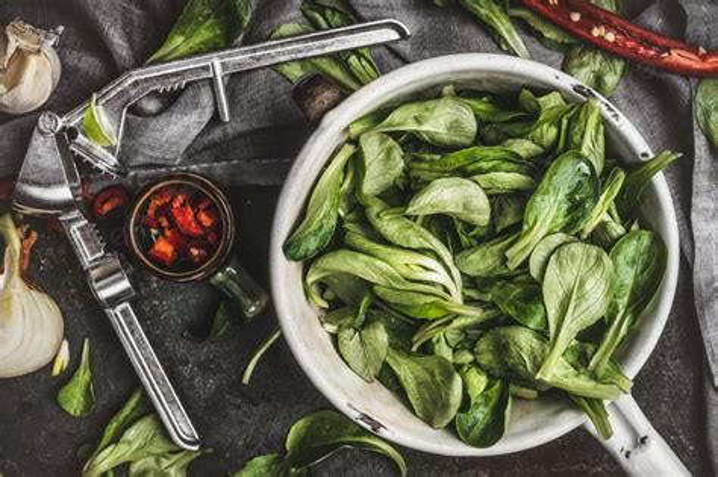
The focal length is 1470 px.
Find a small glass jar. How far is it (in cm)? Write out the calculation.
Pixel: (214, 264)
Opposite edges: (141, 191), (264, 308)
Span in pixels = sqrt((264 - 141)^2 + (308 - 191)^2) = 170 px
Real span: about 8.0 cm
Depth = focal length * real span / span in pixels = 1470 * 8.0 / 170 = 69.2 cm
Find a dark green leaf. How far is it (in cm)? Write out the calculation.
Pixel: (527, 361)
Opposite edges: (477, 341), (617, 395)
Span in pixels = sqrt((617 - 477)^2 + (395 - 341)^2) = 150 px
Real span: about 6.4 cm
Depth = focal length * real span / span in pixels = 1470 * 6.4 / 150 = 62.7 cm
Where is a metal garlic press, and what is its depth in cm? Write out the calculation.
Pixel: (65, 193)
Opposite edges: (90, 286), (235, 47)
Span in pixels = sqrt((235 - 90)^2 + (286 - 47)^2) = 280 px
Real span: about 13.2 cm
Depth = focal length * real span / span in pixels = 1470 * 13.2 / 280 = 69.3 cm
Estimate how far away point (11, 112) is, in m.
0.708
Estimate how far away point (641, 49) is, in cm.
69.3
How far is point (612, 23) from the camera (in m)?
0.692
